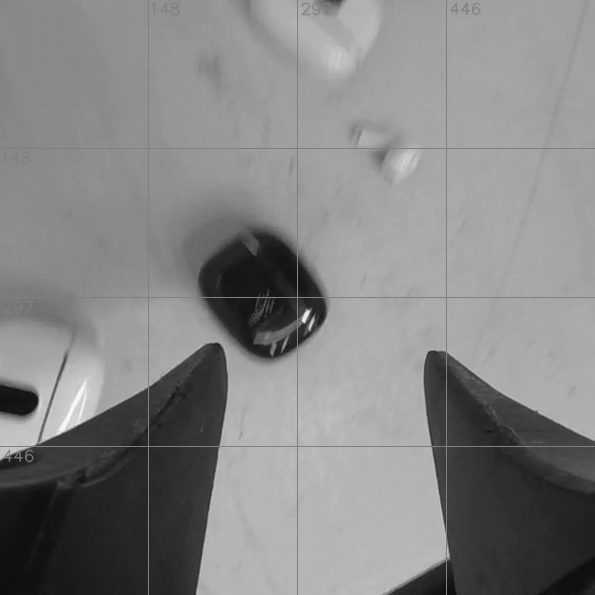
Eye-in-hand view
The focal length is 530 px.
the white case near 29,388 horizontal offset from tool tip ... left: 0.10 m
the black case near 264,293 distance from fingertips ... 0.07 m
